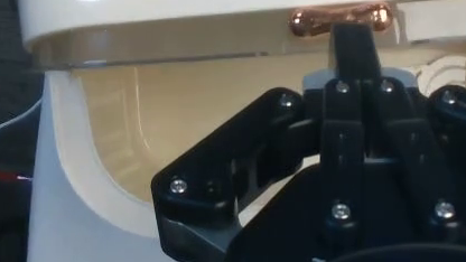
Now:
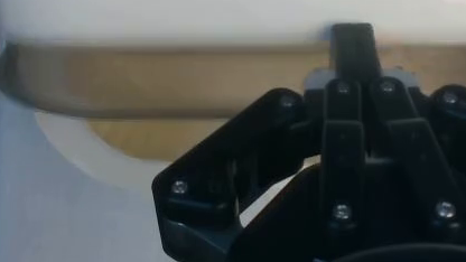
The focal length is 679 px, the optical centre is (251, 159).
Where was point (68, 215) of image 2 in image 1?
out of view
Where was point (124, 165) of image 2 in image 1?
[141, 209]
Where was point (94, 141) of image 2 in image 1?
[113, 186]
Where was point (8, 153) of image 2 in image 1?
[39, 241]
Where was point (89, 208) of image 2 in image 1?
out of view
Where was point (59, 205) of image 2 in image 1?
out of view
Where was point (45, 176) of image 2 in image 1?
out of view
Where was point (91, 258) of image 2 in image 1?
out of view
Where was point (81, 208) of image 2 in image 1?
out of view
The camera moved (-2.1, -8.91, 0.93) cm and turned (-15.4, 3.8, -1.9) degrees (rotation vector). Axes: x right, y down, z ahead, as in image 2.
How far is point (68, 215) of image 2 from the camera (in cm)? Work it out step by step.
Same point in image 1: out of view, so can't triangulate
Depth ≈ 57.8 cm
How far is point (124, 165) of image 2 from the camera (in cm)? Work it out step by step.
Same point in image 1: (141, 209)
Lens distortion: small
Corrected for the turn = (141, 209) rotated by (15.4, -3.8, 1.9) degrees = (93, 19)
Parallax in y = 19 − 165 = -146 px
Pixels from centre = 19 − 159 = -140 px
Depth = (focal length × move down − pixels from centre × move ahead) / parallax = (679 × (-8.91) − (-140) × 0.93) / (-146) = (-6049.89 − (-130.2)) / (-146) = -5919.69 / (-146) = 40.5 cm
